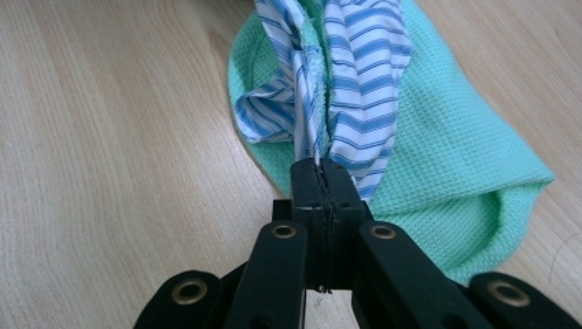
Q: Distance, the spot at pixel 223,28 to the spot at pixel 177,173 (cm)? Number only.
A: 8.6
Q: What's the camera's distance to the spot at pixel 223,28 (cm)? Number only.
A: 16.3
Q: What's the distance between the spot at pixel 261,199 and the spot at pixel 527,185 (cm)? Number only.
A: 13.0
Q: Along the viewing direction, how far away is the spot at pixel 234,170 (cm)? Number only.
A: 13.5
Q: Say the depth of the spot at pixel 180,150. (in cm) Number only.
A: 13.5
